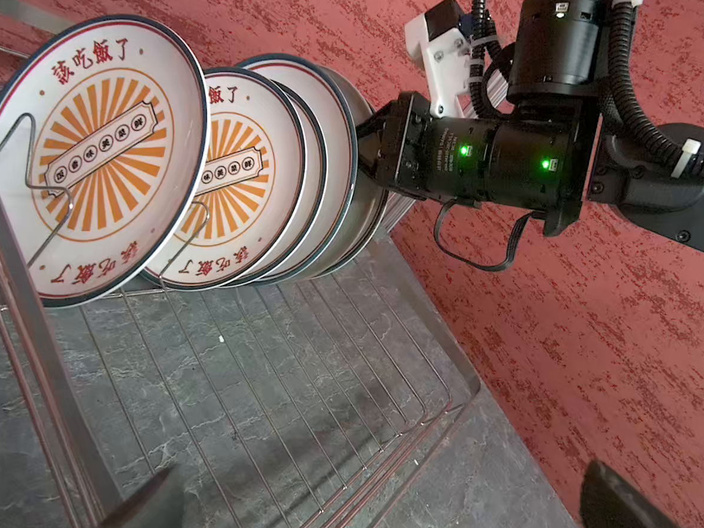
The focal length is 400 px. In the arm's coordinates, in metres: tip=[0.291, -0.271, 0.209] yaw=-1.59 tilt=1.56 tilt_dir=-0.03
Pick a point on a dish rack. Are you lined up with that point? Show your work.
Dish rack: pixel (302, 389)
Where the gripper would land, going straight down: below the image
Error right in the image ≈ 0.068 m
Error up in the image ≈ 0.226 m
Image right, in the arm's axes = (cos(yaw), sin(yaw)) = (cos(-1.59), sin(-1.59)) = (-0.019, -1.000)
Image up, in the arm's axes = (-sin(yaw), cos(yaw)) = (1.000, -0.019)
Move = error right × image right + error up × image up = 0.068 × (-0.019, -1.000) + 0.226 × (1.000, -0.019) = (0.225, -0.072) m
Target = tip + move = (0.291, -0.271) + (0.225, -0.072) = (0.516, -0.343) m
Length of the move = √(0.225² + (-0.072)²) = 0.236 m
Lined up (within 0.02 m)? 0.236 ≥ 0.02, so no
